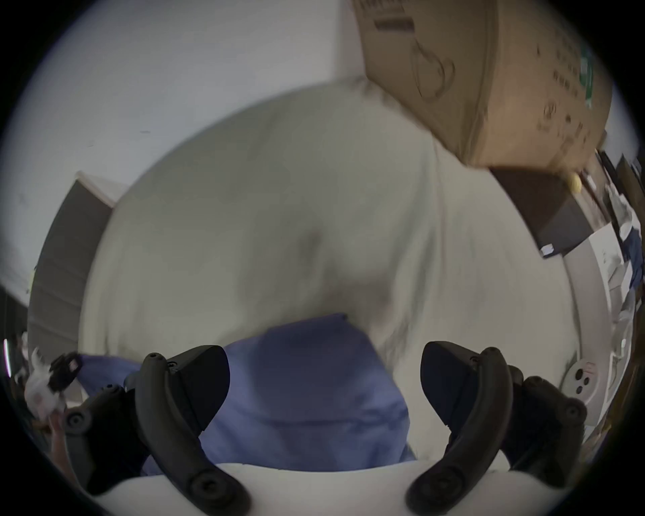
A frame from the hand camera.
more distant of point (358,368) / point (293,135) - Point (293,135)
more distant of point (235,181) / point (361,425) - Point (235,181)
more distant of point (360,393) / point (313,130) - Point (313,130)
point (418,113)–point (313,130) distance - 22 centimetres
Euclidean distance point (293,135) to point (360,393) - 40 centimetres
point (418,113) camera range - 28 centimetres
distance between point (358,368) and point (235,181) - 32 centimetres
